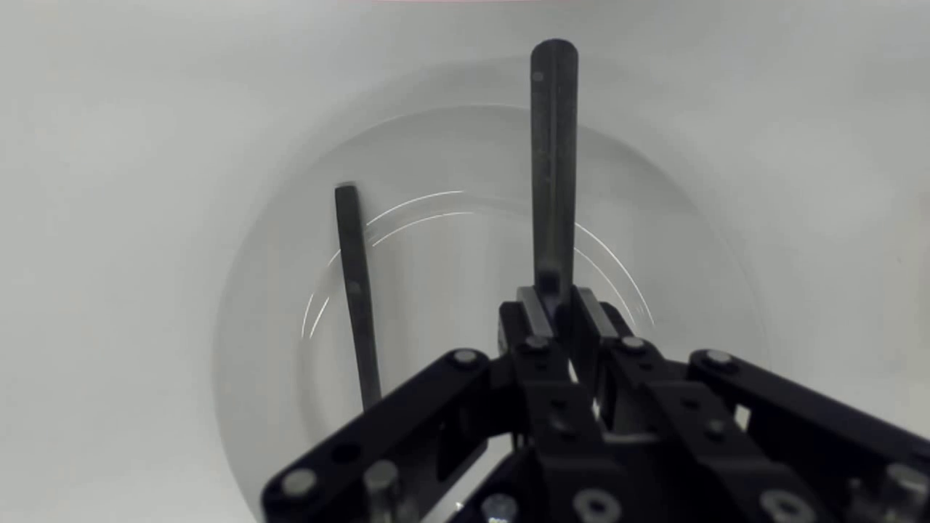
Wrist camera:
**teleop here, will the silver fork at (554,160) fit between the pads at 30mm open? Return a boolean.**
true

